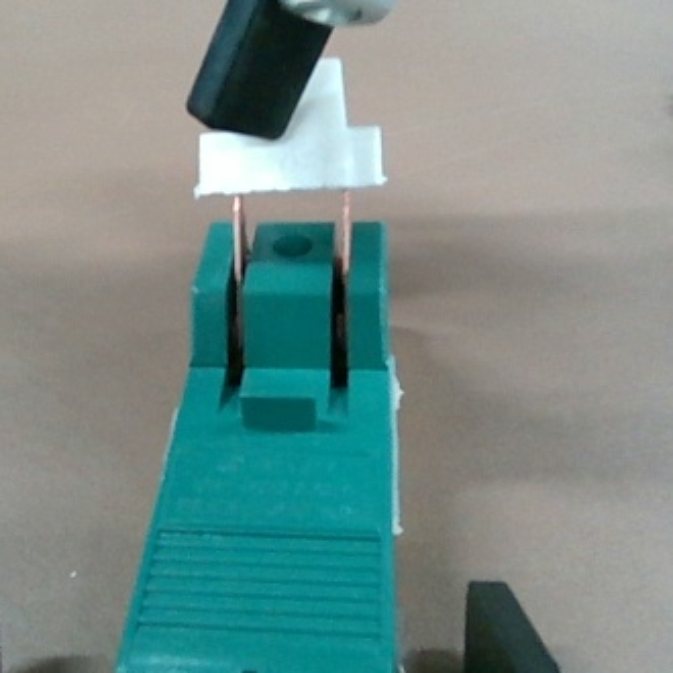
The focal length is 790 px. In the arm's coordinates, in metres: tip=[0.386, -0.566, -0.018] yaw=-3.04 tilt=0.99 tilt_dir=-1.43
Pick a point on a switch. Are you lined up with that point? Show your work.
Switch: at (270, 535)
Going straight down, the gripper lands at: (230, 627)
Gap right in the image ≈ 0.011 m
Gap up in the image ≈ -0.006 m, after correcting for the viewing angle (in raw pixels, the point is above the landing spot)
Image right, in the arm's axes = (cos(yaw), sin(yaw)) = (cos(-3.04), sin(-3.04)) = (-0.995, -0.101)
Image up, in the arm's axes = (-sin(yaw), cos(yaw)) = (0.101, -0.995)
Move = gap right × image right + gap up × image up = 0.011 × (-0.995, -0.101) + (-0.006) × (0.101, -0.995) = (-0.012, 0.005) m
Goal = tip + move = (0.386, -0.566) + (-0.012, 0.005) = (0.374, -0.561) m
Distance to move = √((-0.012)² + 0.005²) = 0.013 m
Lined up (within 0.02 m)? 0.013 < 0.02, so yes
